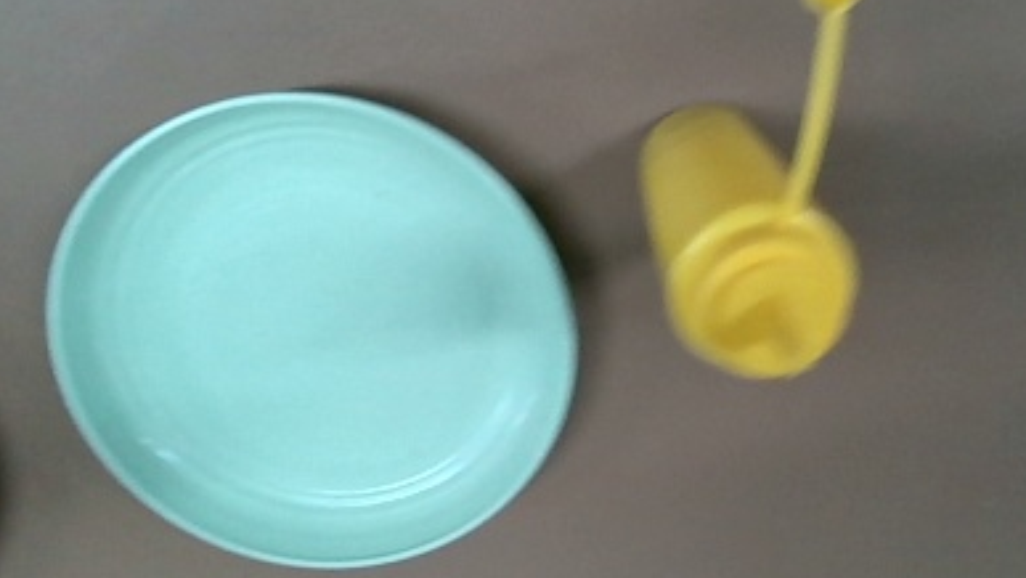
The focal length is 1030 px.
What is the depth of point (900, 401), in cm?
43.9
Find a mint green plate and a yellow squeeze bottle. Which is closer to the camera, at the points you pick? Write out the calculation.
Mint green plate: at (314, 332), depth ≈ 41.4 cm
Yellow squeeze bottle: at (756, 266), depth ≈ 25.6 cm
Compare the depths: 25.6 < 41.4
Answer: yellow squeeze bottle
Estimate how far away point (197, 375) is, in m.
0.418
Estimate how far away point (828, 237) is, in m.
0.258
